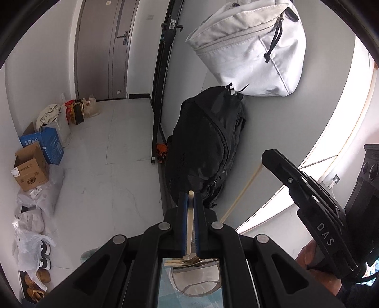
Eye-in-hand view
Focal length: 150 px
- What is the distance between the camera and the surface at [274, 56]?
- 6.9 in
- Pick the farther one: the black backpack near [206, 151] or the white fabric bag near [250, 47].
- the black backpack
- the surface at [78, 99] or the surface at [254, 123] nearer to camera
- the surface at [254, 123]
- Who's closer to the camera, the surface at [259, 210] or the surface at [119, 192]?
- the surface at [259, 210]
